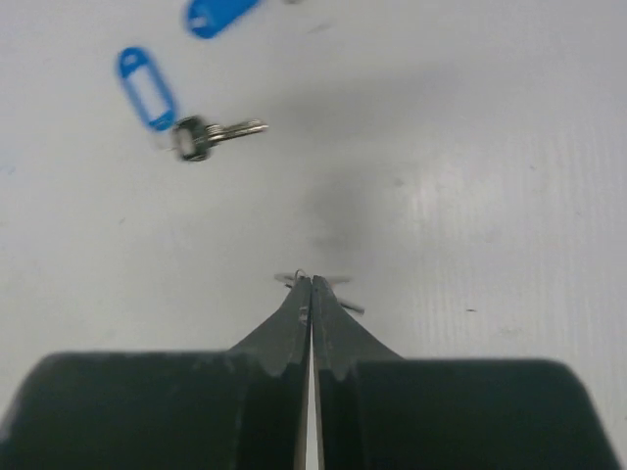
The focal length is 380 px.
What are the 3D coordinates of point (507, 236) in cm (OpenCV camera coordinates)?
(10.5, -0.2, 20.6)

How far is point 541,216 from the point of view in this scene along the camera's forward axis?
202 mm

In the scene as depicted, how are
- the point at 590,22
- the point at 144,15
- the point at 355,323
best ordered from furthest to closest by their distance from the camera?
the point at 144,15
the point at 590,22
the point at 355,323

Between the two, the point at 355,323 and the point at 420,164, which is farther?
the point at 420,164

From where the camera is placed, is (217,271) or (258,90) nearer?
(258,90)

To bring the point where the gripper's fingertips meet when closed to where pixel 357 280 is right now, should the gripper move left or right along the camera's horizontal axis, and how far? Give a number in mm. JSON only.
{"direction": "right", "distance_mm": 26}

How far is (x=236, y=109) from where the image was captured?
0.21 m

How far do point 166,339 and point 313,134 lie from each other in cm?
15.8

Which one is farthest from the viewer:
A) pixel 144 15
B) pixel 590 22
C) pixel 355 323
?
pixel 144 15

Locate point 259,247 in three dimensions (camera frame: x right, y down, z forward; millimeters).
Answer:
(-33, 4, 225)

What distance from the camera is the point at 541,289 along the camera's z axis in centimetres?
20.8

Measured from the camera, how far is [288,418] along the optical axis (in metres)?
0.05

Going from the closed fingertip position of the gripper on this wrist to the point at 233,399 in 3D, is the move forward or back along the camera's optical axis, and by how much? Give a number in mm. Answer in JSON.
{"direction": "back", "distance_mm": 117}

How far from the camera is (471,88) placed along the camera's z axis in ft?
0.64

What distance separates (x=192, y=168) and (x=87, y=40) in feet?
0.31

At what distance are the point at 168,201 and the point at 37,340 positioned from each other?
0.14m

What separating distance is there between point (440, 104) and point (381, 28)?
0.163 feet

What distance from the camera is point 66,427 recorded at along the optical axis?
30 mm

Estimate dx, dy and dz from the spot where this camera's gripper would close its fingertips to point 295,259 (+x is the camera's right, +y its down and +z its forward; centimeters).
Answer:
(-1.0, -0.6, 7.4)

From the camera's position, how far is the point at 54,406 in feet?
0.10

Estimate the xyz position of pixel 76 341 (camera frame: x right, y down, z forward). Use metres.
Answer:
(-0.159, 0.067, 0.253)

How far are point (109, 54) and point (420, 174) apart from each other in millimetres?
190

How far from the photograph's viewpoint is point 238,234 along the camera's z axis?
226mm

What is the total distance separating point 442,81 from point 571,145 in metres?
0.07

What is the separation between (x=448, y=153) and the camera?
0.20 metres

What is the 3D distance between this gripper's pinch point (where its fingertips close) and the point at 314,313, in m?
0.04

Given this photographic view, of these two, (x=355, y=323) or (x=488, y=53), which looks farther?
(x=488, y=53)
